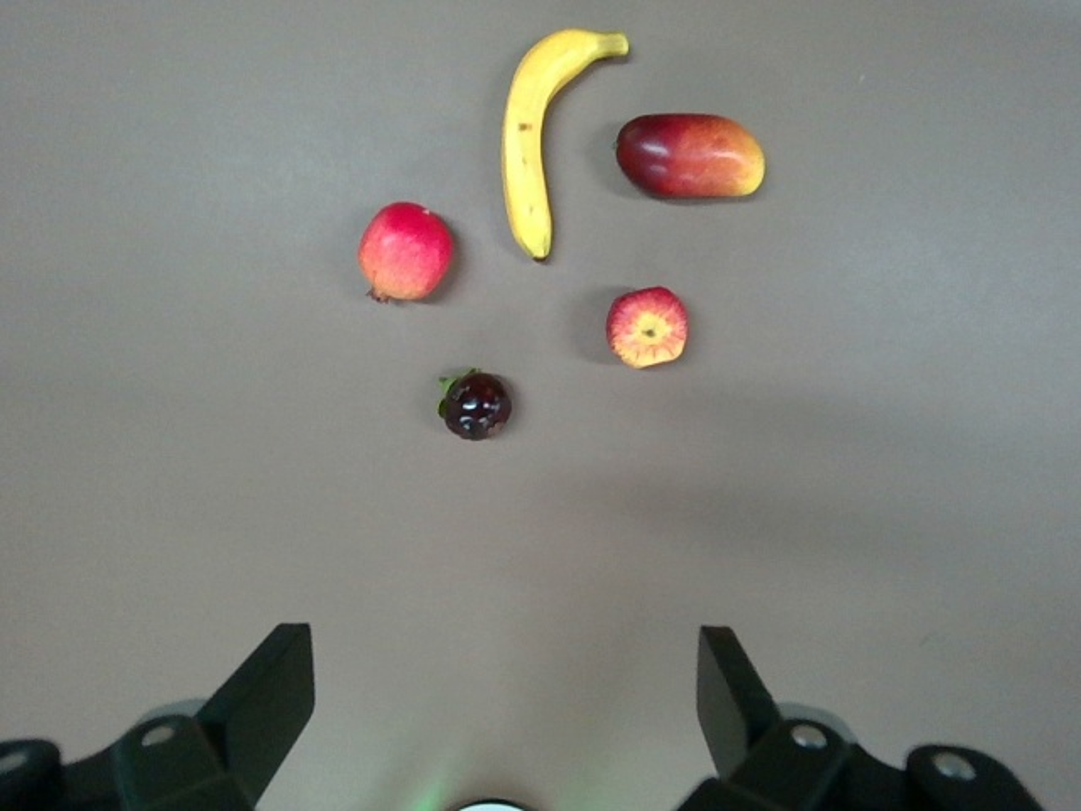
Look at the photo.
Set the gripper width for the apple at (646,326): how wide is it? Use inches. roughly 2.6 inches
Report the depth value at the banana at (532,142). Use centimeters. It's roughly 53.4 centimeters from the lens.
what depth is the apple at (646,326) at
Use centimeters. Maybe 53.6 centimeters.
